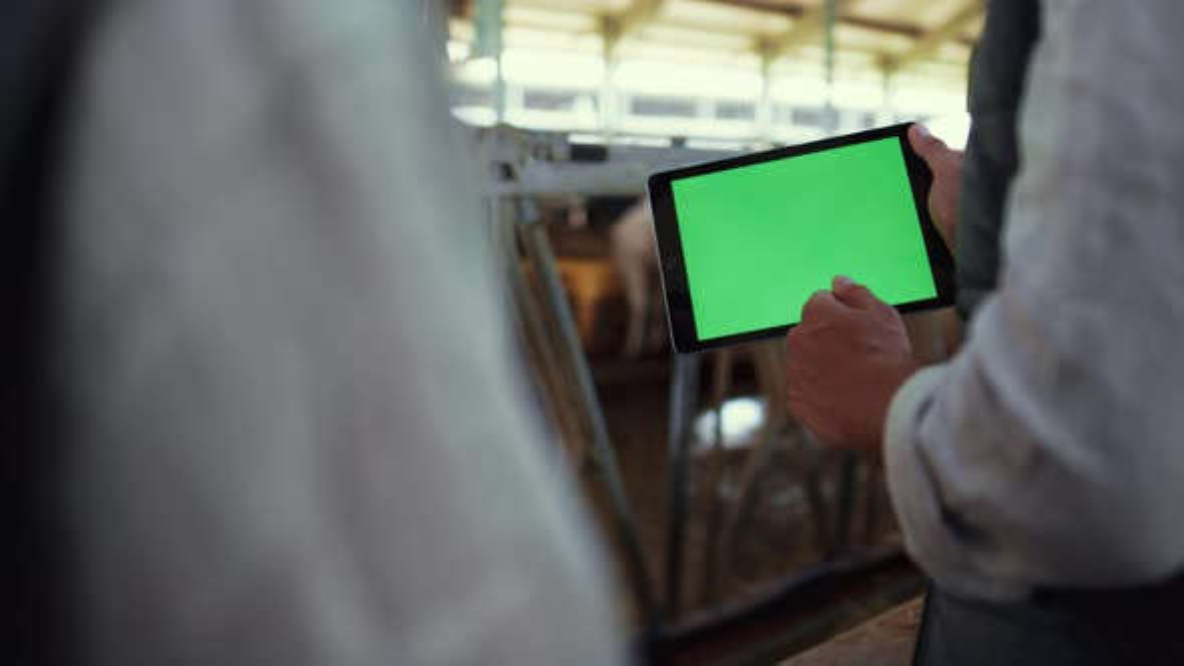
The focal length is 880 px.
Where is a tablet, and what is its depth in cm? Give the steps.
Location: (793, 233)
Endpoints: (661, 265), (926, 205)
Apparent size = sqrt((926 - 661)**2 + (265 - 205)**2) = 272 px
True size ~ 22.5 cm
Distance from the camera = focal length * true size / apparent size = 880 * 22.5 / 272 = 72.8 cm
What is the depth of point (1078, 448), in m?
0.379
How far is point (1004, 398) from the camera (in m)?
0.391
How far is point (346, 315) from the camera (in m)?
0.299
